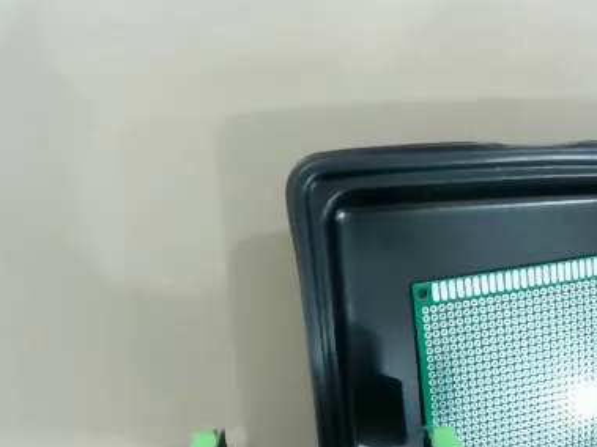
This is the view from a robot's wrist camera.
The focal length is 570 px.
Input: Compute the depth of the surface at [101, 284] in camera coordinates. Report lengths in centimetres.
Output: 16.1cm
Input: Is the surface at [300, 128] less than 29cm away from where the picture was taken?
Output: yes
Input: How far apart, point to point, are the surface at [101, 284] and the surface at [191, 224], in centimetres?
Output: 3.3cm
